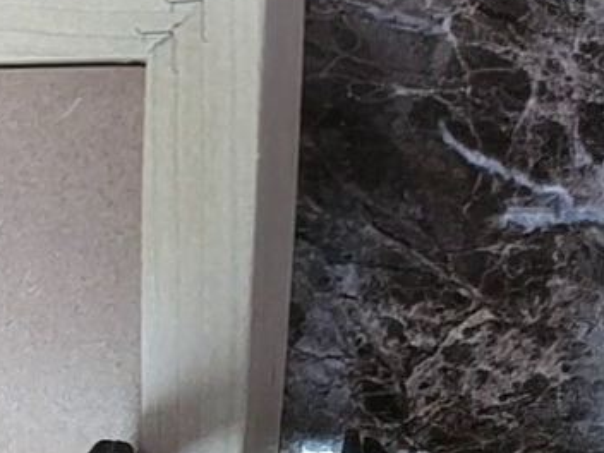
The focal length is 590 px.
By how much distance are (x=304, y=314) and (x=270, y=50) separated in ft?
0.166

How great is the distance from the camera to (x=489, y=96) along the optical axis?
0.314ft

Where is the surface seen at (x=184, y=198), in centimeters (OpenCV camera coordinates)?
(-1.7, -0.4, 8.4)

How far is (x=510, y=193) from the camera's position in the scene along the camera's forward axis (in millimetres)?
98

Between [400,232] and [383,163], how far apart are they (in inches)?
0.49

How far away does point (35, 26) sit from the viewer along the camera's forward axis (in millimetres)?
85

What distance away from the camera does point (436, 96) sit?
0.098 m

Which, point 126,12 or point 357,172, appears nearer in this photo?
point 126,12

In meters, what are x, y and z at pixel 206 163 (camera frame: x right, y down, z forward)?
(-0.014, -0.009, 0.083)

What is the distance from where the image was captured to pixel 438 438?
10.8cm

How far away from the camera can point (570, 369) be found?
100mm

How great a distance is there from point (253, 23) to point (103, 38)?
0.024m

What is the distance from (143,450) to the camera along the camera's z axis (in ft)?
0.308

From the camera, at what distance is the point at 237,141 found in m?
0.081

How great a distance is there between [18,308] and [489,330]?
0.089 meters

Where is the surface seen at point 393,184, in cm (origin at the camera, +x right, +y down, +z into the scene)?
(1.6, -0.7, 10.2)

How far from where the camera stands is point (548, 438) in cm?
10.3

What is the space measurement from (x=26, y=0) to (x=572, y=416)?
0.123 m

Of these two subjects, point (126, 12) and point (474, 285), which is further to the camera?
point (474, 285)

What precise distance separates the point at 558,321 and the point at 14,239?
102 mm
